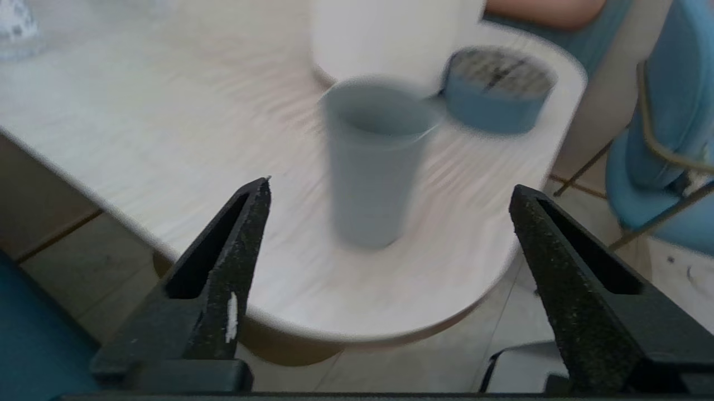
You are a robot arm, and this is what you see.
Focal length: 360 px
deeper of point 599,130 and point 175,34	point 599,130
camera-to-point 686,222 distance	31.6 in
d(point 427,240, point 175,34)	23.2 in
